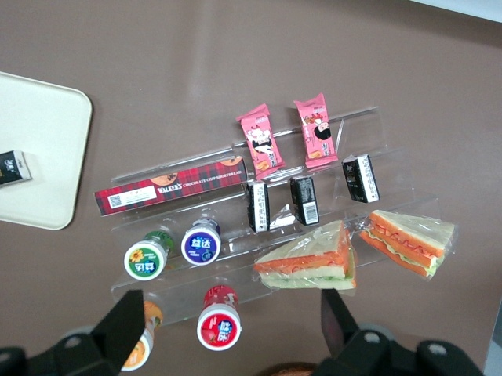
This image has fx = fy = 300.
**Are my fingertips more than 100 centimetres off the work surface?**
no

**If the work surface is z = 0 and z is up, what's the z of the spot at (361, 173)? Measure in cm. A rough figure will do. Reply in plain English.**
Its height is 14 centimetres.

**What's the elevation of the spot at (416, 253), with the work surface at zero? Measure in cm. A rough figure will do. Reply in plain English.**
It's 24 centimetres up.

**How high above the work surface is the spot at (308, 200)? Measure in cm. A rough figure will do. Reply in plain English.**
It's 14 centimetres up.

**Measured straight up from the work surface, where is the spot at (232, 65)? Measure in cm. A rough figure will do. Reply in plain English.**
It's 0 centimetres up.

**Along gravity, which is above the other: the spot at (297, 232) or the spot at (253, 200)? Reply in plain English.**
It's the spot at (253, 200).

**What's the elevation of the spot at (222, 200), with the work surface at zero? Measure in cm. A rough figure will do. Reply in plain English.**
Its height is 2 centimetres.

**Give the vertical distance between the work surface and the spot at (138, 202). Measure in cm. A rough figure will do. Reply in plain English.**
Its height is 11 centimetres.

